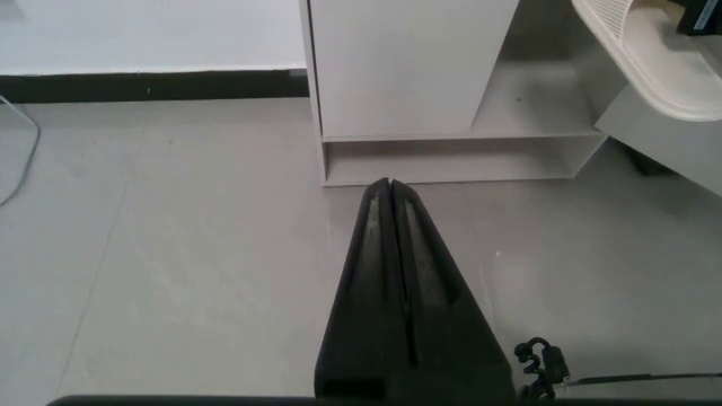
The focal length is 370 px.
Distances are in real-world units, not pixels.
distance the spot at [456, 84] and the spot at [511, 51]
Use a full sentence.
Between the spot at [456, 84] and the spot at [511, 51], the distance is 299mm.
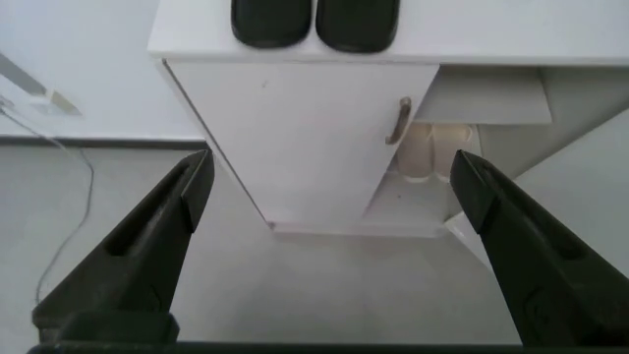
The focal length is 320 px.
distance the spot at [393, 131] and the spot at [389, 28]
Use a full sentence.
Between the spot at [393, 131] and the spot at [389, 28], the distance is 143mm.
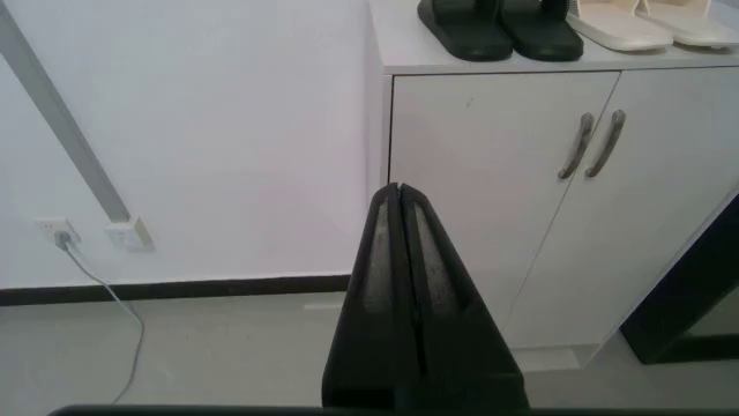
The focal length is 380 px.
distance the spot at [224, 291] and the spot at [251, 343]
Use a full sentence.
Between the spot at [224, 291] and the spot at [251, 343], the distance is 182mm.
